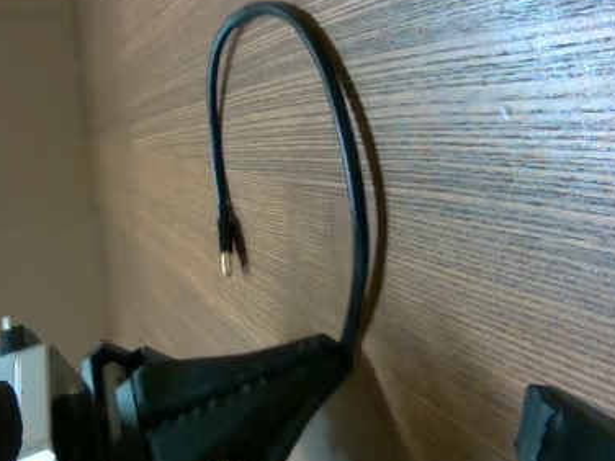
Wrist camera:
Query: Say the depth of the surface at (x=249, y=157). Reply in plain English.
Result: It's about 27.1 centimeters away.
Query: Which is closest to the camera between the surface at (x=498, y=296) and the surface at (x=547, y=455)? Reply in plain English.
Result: The nearer one is the surface at (x=547, y=455).
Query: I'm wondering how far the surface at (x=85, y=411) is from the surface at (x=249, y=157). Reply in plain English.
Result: Just about 14.0 centimeters.
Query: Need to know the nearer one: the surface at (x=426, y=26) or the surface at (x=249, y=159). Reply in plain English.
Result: That's the surface at (x=426, y=26).
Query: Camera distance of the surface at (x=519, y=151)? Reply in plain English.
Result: 13.3 centimeters, roughly.
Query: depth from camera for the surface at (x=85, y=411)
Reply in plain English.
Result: About 19.8 centimeters from the camera.
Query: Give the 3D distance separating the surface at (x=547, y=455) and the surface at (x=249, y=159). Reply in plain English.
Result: Close to 20.7 centimeters.
